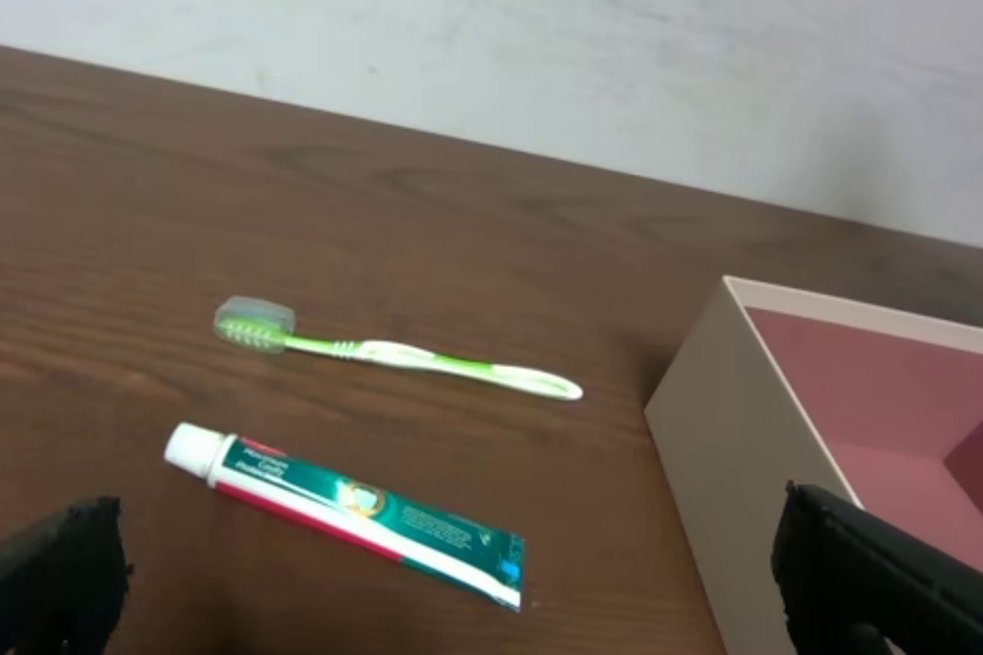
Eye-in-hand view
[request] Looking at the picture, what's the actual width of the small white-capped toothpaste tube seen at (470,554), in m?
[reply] 0.021
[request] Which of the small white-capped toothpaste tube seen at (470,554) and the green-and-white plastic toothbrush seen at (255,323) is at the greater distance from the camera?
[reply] green-and-white plastic toothbrush
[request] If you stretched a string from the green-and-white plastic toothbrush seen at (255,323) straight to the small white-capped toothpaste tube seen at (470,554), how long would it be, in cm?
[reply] 15.1
